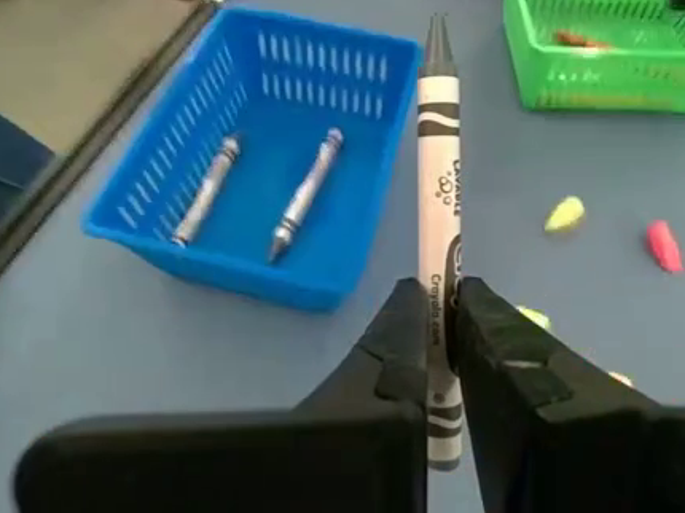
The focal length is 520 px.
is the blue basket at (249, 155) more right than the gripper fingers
no
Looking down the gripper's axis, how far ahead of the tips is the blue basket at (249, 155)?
19.4 cm
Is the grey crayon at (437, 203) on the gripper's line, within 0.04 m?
yes
